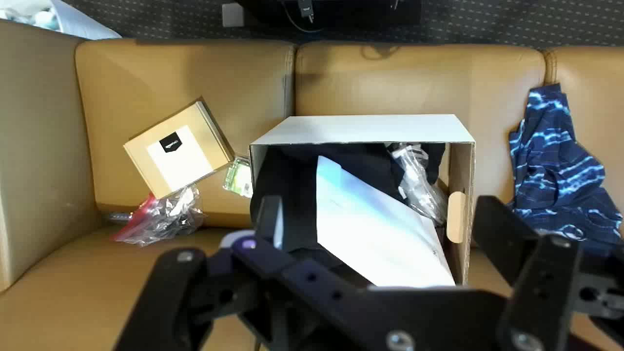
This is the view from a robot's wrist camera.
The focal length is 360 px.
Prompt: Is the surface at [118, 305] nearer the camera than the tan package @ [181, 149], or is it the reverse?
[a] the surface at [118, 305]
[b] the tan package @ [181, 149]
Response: [a]

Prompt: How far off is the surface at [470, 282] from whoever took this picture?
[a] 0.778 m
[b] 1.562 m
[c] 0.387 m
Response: [a]

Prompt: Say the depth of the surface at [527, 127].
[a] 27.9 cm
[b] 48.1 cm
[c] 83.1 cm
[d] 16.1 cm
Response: [c]

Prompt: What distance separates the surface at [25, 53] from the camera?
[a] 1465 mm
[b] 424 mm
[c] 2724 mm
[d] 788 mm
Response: [d]

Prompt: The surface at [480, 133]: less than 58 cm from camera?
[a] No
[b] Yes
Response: [a]

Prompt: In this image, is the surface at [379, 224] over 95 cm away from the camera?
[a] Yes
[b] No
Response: [b]

